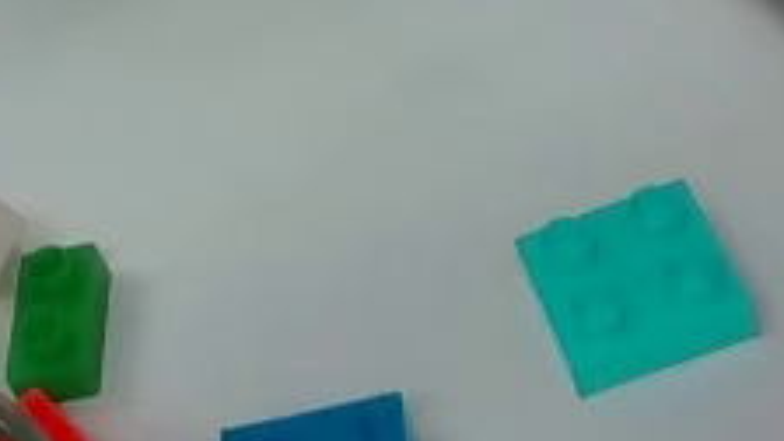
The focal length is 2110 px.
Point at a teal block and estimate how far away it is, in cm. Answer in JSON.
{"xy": [638, 288], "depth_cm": 36.0}
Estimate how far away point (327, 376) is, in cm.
38.3
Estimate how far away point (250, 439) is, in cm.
36.2
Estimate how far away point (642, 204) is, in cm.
37.3
